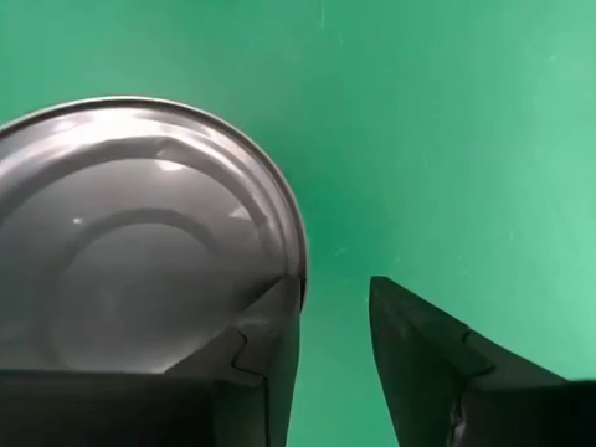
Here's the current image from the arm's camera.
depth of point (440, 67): 16.6 cm
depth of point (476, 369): 6.1 cm
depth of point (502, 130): 17.3 cm
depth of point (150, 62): 15.1 cm
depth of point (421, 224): 17.3 cm
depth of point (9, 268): 11.2 cm
